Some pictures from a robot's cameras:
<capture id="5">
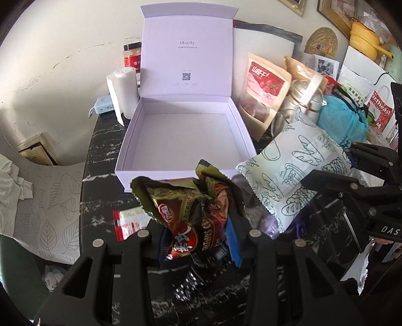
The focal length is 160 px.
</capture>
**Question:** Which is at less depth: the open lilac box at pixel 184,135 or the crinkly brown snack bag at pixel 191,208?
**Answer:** The crinkly brown snack bag

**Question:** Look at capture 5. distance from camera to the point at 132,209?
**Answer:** Roughly 221 millimetres

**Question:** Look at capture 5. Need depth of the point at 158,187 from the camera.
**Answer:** Roughly 90 millimetres

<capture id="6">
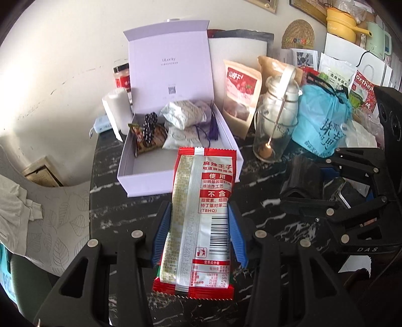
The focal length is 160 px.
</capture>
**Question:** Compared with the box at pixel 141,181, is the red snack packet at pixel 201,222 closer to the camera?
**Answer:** Yes

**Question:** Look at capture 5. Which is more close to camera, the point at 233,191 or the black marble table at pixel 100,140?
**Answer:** The point at 233,191

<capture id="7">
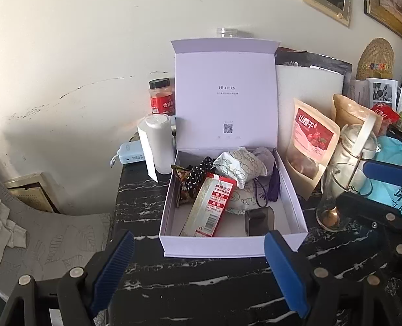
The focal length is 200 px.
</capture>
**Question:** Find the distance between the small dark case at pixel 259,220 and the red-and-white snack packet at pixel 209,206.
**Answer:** Roughly 90 millimetres

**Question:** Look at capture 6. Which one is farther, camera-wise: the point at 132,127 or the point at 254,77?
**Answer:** The point at 132,127

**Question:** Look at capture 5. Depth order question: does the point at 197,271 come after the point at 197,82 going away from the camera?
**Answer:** No

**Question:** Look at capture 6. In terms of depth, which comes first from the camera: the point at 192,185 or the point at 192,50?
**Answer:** The point at 192,185

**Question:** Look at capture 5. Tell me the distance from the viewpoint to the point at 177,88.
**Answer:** Roughly 340 millimetres

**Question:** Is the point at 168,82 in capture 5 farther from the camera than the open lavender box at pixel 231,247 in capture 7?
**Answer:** Yes

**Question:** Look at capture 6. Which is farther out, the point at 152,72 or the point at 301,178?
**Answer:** The point at 152,72

